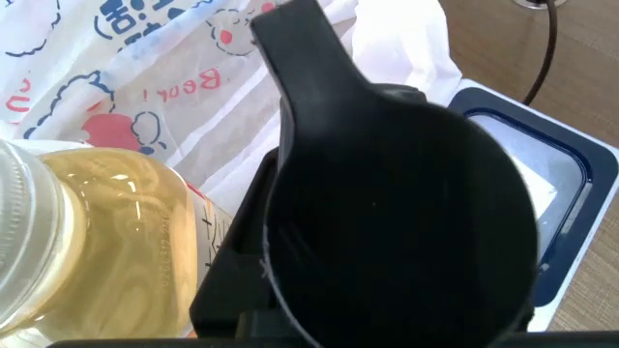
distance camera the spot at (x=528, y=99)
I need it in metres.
That's 0.244 m.

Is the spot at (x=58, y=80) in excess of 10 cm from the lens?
yes

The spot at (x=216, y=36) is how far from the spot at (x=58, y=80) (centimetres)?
Around 11.7 cm, point to point.

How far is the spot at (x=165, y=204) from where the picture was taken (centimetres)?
9.1 cm or so.

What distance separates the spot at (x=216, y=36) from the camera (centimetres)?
That's 25.8 cm.

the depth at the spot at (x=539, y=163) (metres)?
It's 0.160 m away.

